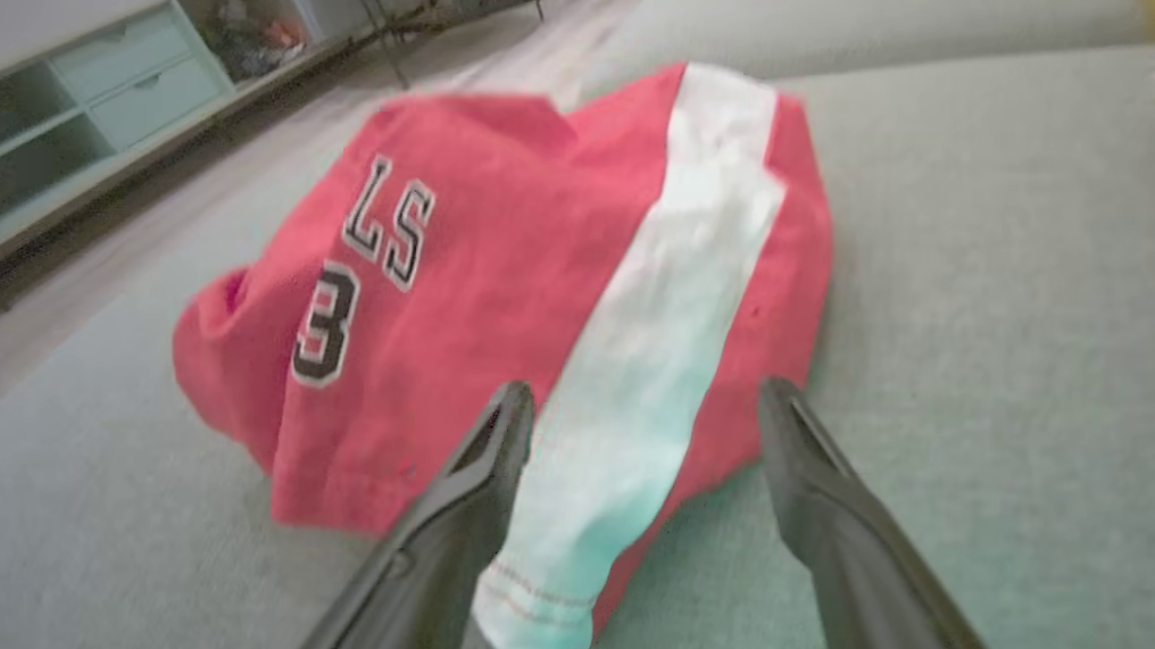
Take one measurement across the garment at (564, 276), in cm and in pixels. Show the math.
True size ≈ 20.5 cm
Edges: (342, 528), (740, 77)
Apparent size = √((740 - 342)² + (528 - 77)²) = 602 px
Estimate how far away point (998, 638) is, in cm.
12.6
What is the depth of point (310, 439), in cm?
15.2
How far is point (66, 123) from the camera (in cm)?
163.9
